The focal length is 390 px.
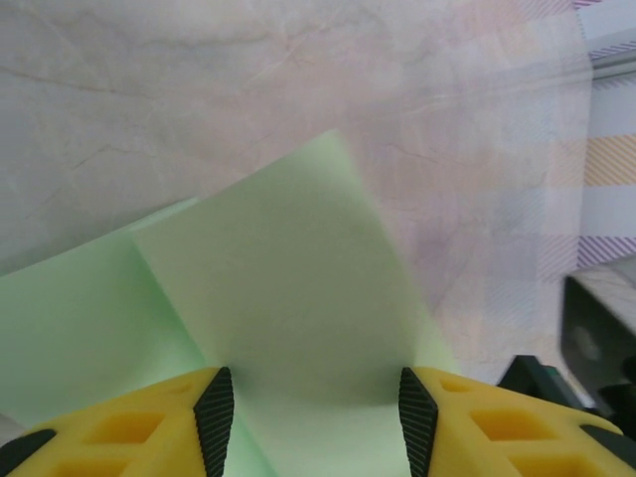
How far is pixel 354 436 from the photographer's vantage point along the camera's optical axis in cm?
11.4

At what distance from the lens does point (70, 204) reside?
0.312 ft

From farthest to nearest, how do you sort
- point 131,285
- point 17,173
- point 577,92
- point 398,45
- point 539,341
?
point 577,92
point 539,341
point 398,45
point 131,285
point 17,173

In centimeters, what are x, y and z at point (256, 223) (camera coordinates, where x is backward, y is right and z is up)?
(-9.5, -1.3, 0.4)

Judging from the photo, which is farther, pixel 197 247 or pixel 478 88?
pixel 478 88

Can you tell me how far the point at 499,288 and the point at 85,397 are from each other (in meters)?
0.321

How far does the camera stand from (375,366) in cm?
10.7

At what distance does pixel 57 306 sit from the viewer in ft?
0.311

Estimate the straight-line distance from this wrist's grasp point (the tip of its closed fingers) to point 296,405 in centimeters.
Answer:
2.0

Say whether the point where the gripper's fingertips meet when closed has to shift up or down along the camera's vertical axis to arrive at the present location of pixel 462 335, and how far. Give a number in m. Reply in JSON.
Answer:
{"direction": "down", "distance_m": 0.034}

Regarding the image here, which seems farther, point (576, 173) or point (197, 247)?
point (576, 173)

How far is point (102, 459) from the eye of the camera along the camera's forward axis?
5.7cm

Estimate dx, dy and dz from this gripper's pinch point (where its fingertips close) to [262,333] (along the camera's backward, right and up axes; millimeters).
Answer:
(-9, -14, 11)

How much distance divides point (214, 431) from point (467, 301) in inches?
9.56

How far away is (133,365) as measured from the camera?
11.0 centimetres

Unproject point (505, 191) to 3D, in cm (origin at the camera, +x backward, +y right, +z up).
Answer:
(-33.6, 16.7, 4.2)

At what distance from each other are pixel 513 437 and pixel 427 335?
4.0cm

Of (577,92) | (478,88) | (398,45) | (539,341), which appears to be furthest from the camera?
(577,92)

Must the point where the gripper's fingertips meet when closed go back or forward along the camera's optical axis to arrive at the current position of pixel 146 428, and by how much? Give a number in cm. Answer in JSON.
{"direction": "back", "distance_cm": 2.3}

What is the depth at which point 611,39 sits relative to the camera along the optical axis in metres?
0.576

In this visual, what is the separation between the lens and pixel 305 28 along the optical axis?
151mm

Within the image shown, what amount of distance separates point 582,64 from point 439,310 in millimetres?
548

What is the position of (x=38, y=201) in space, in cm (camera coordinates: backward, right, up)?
(-9.0, -6.4, 0.9)

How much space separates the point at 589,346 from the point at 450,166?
16.1 centimetres

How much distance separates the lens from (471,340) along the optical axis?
11.52 inches

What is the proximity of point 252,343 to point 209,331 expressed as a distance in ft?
0.038

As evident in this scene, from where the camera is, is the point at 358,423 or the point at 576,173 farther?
the point at 576,173
